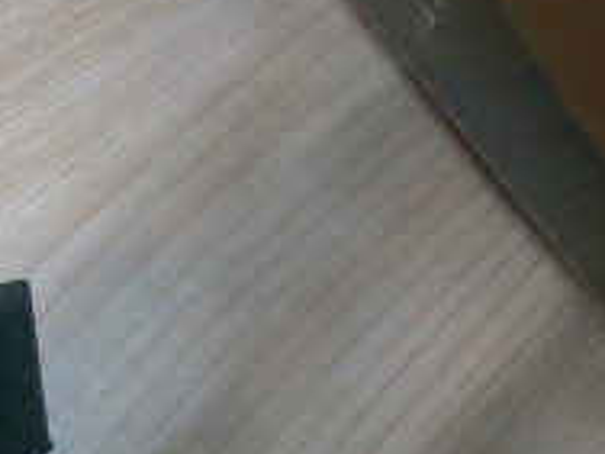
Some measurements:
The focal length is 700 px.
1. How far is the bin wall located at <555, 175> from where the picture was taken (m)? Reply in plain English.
Looking through the camera, the bin wall located at <555, 175> is about 0.144 metres away.
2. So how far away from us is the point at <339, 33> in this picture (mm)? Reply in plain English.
Measured from the camera, the point at <339, 33> is 165 millimetres away.
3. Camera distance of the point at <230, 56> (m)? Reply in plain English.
Measured from the camera, the point at <230, 56> is 0.161 metres away.
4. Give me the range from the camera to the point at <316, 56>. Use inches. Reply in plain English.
The camera sees the point at <316, 56> at a depth of 6.4 inches.
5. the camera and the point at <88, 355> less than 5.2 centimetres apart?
no
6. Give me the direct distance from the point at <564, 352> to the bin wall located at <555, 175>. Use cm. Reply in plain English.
A string stretched from the point at <564, 352> to the bin wall located at <555, 175> would measure 3.7 centimetres.
